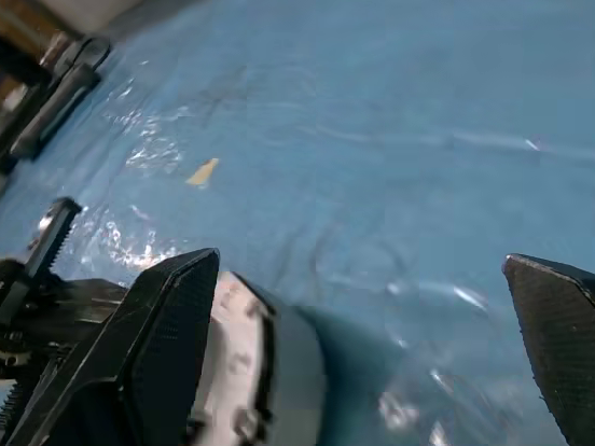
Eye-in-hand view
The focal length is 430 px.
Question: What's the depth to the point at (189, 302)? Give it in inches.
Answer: 3

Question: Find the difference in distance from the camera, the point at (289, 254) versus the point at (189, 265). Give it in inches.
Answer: 5

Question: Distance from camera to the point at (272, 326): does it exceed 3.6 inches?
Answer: Yes

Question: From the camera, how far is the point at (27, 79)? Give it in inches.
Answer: 38

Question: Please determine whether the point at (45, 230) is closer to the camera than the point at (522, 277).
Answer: No

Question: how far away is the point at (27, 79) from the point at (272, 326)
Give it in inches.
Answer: 43

